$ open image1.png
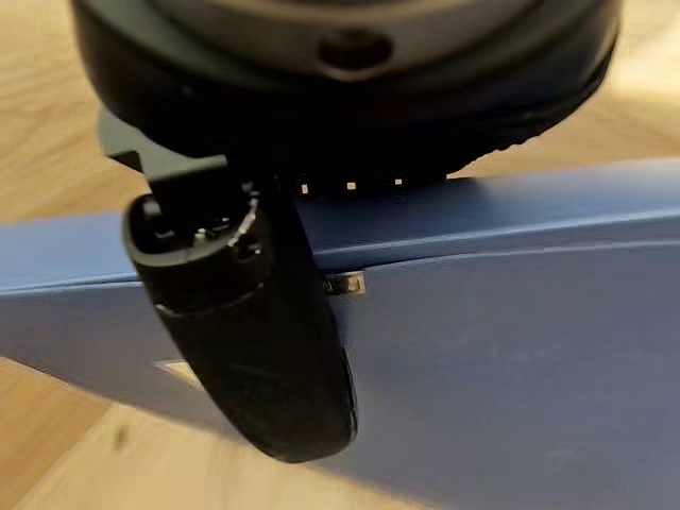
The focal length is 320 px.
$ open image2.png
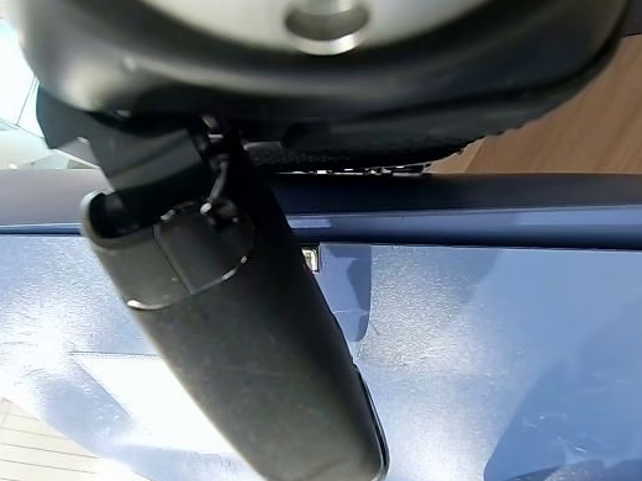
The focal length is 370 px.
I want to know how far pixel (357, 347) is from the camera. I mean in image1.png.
4.3 inches
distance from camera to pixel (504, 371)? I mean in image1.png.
4.4 inches
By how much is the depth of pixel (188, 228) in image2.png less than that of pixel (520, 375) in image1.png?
2.3 inches
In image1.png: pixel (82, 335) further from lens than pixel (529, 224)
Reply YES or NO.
YES
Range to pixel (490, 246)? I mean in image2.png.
4.3 inches
